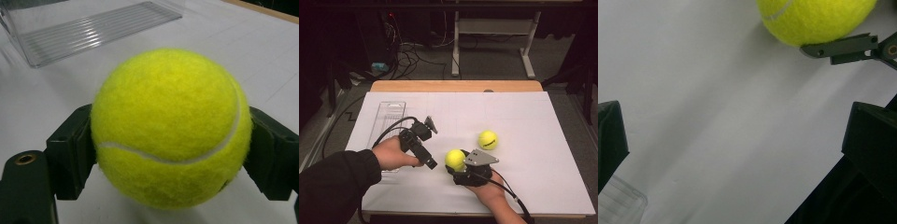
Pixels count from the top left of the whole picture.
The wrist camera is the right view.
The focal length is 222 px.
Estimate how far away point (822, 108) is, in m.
0.206
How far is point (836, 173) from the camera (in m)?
0.249
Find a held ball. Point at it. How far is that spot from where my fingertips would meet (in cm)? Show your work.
Where the fingertips would meet: pixel (735, 112), depth ≈ 10.8 cm
Held ball: pixel (815, 17), depth ≈ 11.0 cm
Ahead = object depth - fingertip depth = 11.0 - 10.8 = 0.2 cm
Right of the fingertips ≈ 4.1 cm
Down from the fingertips ≈ -4.8 cm
Total distance = √(ahead² + right² + down²) = √(0.2² + 4.1² + (-4.8)²) = 6.3 cm
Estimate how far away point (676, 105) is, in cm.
18.4
